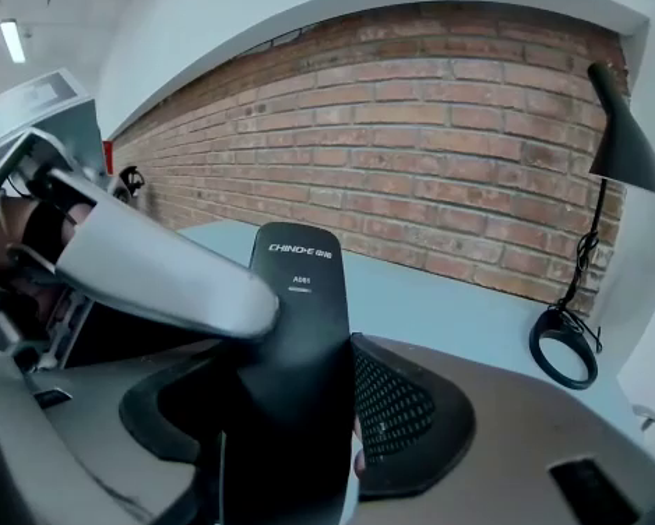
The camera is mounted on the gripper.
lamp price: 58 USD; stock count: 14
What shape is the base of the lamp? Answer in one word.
Ring
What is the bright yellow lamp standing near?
The lamp is black, not yellow.
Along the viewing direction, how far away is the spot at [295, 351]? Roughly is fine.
84 mm.
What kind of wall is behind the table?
Behind the table is a wall of reddish-brown bricks.
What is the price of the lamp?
The lamp's price is 58 USD.
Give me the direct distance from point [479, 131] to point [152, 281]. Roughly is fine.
582 mm.
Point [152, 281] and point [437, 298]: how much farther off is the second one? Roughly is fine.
381 mm.
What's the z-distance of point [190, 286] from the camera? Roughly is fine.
63 mm.
